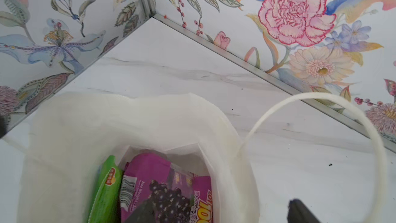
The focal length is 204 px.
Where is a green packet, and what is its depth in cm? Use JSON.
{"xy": [102, 206], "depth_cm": 24.7}
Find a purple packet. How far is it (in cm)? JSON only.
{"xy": [175, 206], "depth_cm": 29.5}
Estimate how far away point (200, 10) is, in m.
0.562
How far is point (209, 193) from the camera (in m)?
0.333
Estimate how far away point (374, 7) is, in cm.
34.7
